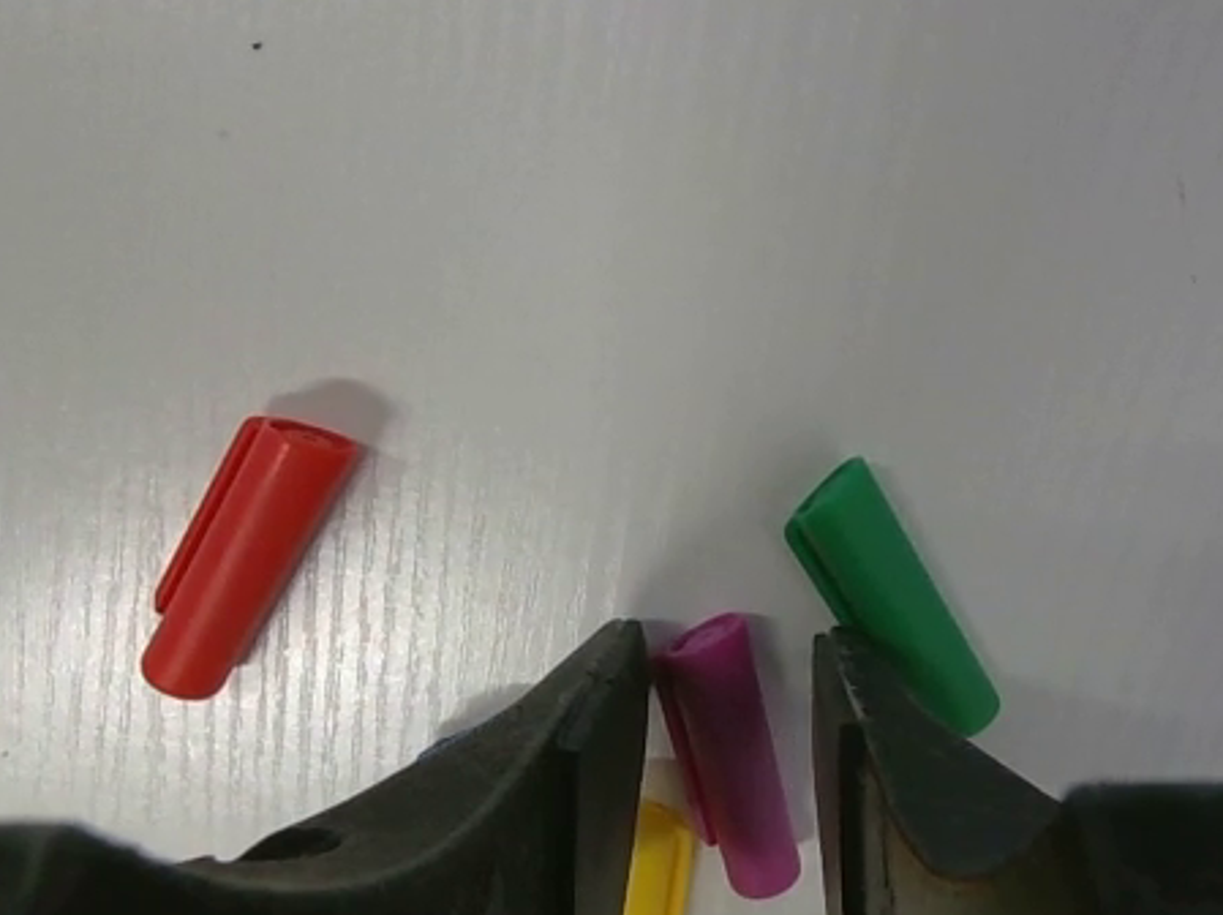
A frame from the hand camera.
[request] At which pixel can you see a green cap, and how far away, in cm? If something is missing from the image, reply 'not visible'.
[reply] (894, 597), 14.2 centimeters
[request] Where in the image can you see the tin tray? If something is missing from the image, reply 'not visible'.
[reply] not visible
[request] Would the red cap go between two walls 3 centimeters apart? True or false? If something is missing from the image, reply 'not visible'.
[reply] True.
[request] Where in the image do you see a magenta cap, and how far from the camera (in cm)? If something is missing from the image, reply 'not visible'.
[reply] (728, 752), 15.1 centimeters
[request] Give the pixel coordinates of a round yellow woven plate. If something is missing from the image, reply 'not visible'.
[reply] not visible
